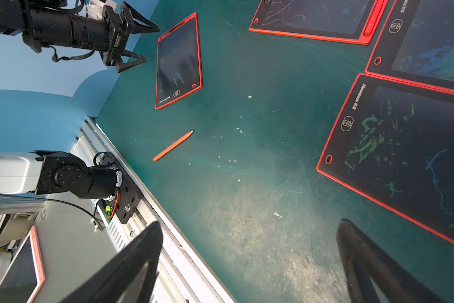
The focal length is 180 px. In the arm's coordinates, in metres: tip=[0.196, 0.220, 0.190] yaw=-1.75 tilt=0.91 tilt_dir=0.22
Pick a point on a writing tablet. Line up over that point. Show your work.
Writing tablet: pixel (414, 149)
Where the gripper would land: (309, 216)
Offset right in the image ≈ 0.128 m
Offset up in the image ≈ 0.073 m
Image right, in the arm's axes = (cos(yaw), sin(yaw)) = (cos(-1.75), sin(-1.75)) = (-0.178, -0.984)
Image up, in the arm's axes = (-sin(yaw), cos(yaw)) = (0.984, -0.178)
Move = offset right · image right + offset up · image up = 0.128 · (-0.178, -0.984) + 0.073 · (0.984, -0.178) = (0.049, -0.139) m
Target = tip + move = (0.196, 0.220) + (0.049, -0.139) = (0.245, 0.081) m
Distance to move = √(0.049² + (-0.139)²) = 0.147 m
Lined up already (within 0.02 m)? 0.147 ≥ 0.02, so no
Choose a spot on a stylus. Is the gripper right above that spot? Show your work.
Stylus: pixel (182, 138)
Where the gripper would land: (309, 216)
Offset right in the image ≈ -0.244 m
Offset up in the image ≈ 0.136 m
Image right, in the arm's axes = (cos(yaw), sin(yaw)) = (cos(-1.75), sin(-1.75)) = (-0.178, -0.984)
Image up, in the arm's axes = (-sin(yaw), cos(yaw)) = (0.984, -0.178)
Move = offset right · image right + offset up · image up = -0.244 · (-0.178, -0.984) + 0.136 · (0.984, -0.178) = (0.177, 0.216) m
Target = tip + move = (0.196, 0.220) + (0.177, 0.216) = (0.373, 0.436) m
Distance to move = √(0.177² + 0.216²) = 0.279 m
Lined up (within 0.02 m)? 0.279 ≥ 0.02, so no
